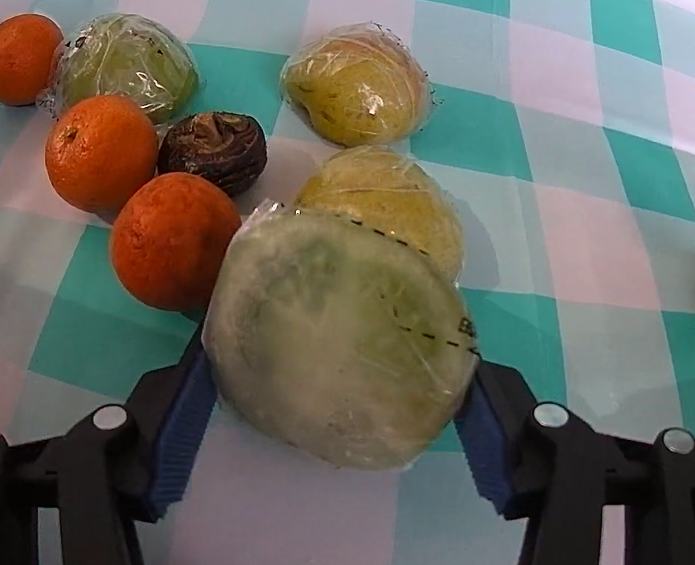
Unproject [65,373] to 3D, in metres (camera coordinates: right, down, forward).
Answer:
(-0.085, 0.031, 0.119)

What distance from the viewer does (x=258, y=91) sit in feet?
0.629

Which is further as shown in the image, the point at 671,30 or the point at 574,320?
the point at 671,30

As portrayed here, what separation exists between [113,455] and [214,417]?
0.054 m

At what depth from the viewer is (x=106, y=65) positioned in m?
0.146

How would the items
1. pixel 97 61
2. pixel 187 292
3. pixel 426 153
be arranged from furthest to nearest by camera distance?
pixel 426 153 → pixel 97 61 → pixel 187 292

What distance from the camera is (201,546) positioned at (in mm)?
104

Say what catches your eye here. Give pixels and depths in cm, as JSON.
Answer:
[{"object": "dark fruit", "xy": [213, 151], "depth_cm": 14.4}, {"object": "wrapped yellow fruit", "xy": [394, 194], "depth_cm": 13.6}, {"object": "large wrapped pale-green fruit", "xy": [334, 320], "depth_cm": 8.9}, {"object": "orange", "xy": [175, 239], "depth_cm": 11.2}]

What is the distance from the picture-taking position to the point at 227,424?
0.402 feet

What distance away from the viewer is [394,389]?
0.304 ft

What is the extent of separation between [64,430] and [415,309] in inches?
4.15

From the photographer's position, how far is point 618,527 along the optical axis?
0.386 ft

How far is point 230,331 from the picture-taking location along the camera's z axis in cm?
9.0

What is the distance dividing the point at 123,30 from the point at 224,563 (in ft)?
0.623

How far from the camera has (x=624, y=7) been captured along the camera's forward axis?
0.722 feet

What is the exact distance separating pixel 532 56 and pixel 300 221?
20.6 cm

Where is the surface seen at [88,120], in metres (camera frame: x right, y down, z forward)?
(-0.084, -0.050, 0.124)
